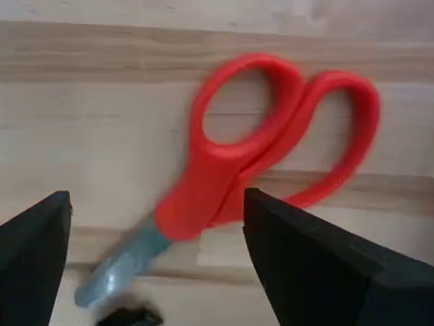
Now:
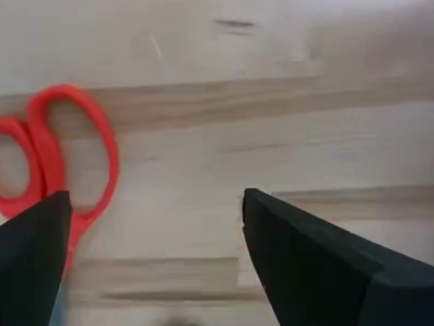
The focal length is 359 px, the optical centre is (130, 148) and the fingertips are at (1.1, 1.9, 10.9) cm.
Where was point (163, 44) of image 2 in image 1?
out of view
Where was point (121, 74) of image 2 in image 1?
[89, 8]
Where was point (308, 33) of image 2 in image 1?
out of view
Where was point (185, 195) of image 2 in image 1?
[146, 162]
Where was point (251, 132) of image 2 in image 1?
[231, 98]
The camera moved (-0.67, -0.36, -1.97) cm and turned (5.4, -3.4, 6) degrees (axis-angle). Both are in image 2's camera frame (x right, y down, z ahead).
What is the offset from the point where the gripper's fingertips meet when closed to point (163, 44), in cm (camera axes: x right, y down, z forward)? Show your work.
In image 1: out of view, so can't triangulate
Estimated depth ≈ 12.5 cm
Right of the camera = (x − centre x) × depth / focal length = (163 − 130) × 12.5 / 359 = 1.1 cm
Down from the camera = (y − centre y) × depth / focal length = (44 − 148) × 12.5 / 359 = -3.6 cm
Offset = (right, down, depth) − fingertips = (1.1, -3.6, 12.5) − (1.1, 1.9, 10.9) = (0.0, -5.5, 1.6) cm
If I closed now, would that point be between the fingertips? no
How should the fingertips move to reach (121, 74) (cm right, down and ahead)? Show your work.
In image 1: (89, 8)
Lens distortion: small
Corrected for the turn = (89, 8) rotated by (-5.4, 3.4, -6) degrees = (99, 50)
Disparity in y = 50 − 74 = -24 px
Pixels from centre = 50 − 148 = -98 px
Depth = (focal length × move down − pixels from centre × move ahead) / disparity = (359 × (-0.36) − (-98) × (-1.97)) / (-24) = (-129.24 − 193.06) / (-24) = -322.3 / (-24) = 13.4 cm
Right of the camera = (x − centre x) × depth / focal length = (121 − 130) × 13.4 / 359 = -0.3 cm
Down from the camera = (y − centre y) × depth / focal length = (74 − 148) × 13.4 / 359 = -2.8 cm
Offset = (right, down, depth) − fingertips = (-0.3, -2.8, 13.4) − (1.1, 1.9, 10.9) = (-1.4, -4.7, 2.5) cm
If I closed now, would that point be between the fingertips? no
